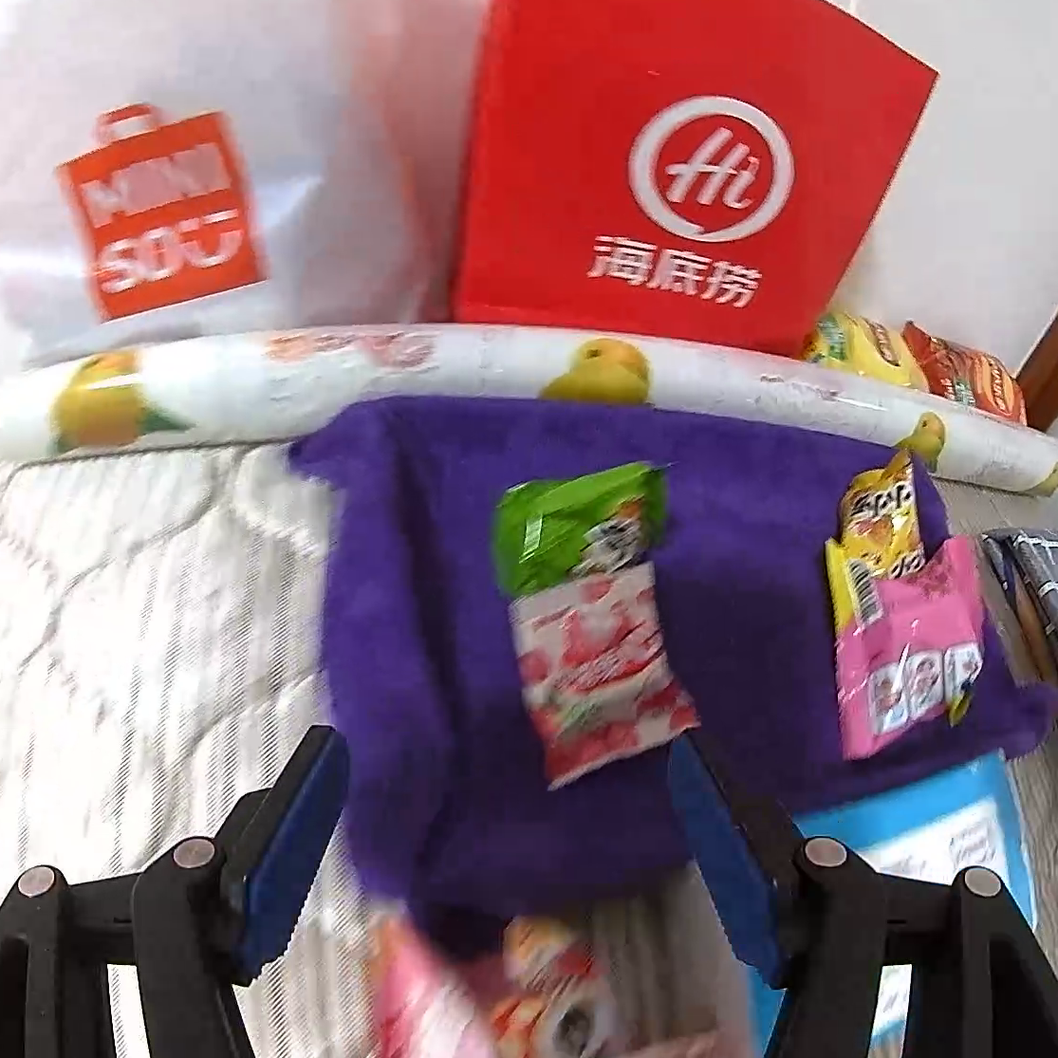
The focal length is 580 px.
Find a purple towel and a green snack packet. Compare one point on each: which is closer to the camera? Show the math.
Purple towel: at (453, 820), depth ≈ 16.8 cm
Green snack packet: at (590, 524), depth ≈ 21.9 cm
Depths: 16.8 < 21.9
Answer: purple towel
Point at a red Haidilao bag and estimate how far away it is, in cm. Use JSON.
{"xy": [690, 139], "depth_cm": 20.5}
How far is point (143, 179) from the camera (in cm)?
16.4
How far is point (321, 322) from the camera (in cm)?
25.2
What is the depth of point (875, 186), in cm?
21.7
